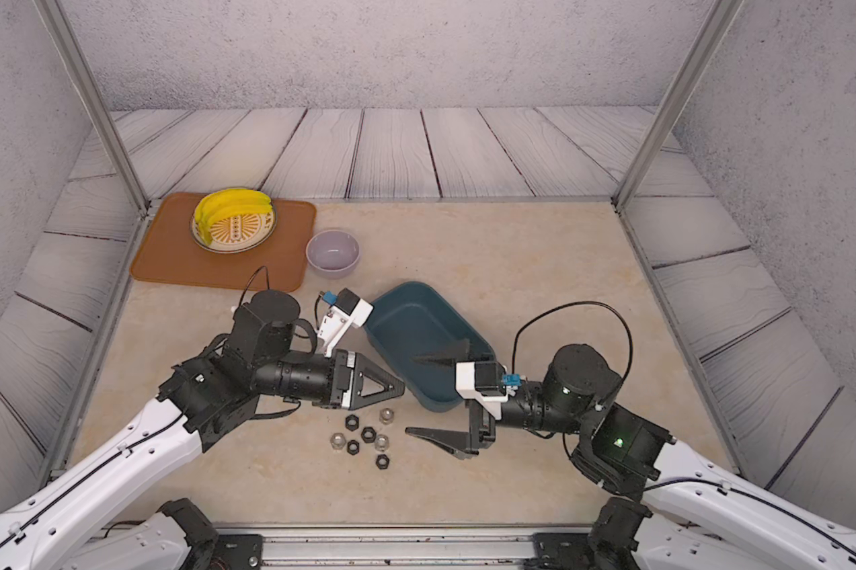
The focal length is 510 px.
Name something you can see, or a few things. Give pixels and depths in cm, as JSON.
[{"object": "brown rectangular mat", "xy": [169, 247], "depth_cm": 113.8}, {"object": "aluminium base rail", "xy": [483, 558], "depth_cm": 76.1}, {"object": "yellow banana bunch", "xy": [216, 204], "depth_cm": 115.1}, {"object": "lilac plastic bowl", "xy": [332, 253], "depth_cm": 109.3}, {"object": "patterned round plate", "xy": [240, 234], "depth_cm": 115.9}]
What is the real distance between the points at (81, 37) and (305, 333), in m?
0.778
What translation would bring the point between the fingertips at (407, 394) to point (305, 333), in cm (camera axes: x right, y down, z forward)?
-11.9, -9.1, -7.8
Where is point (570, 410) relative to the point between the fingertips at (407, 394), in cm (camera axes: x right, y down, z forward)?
16.8, -0.7, -7.8
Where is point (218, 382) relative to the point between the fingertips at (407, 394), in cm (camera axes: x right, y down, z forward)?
-21.1, -4.0, -8.7
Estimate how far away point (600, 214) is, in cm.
121.8
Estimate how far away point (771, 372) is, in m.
0.834
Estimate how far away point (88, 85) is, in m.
1.004
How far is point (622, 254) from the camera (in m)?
1.135
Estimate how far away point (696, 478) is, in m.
0.507
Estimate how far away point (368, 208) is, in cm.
123.1
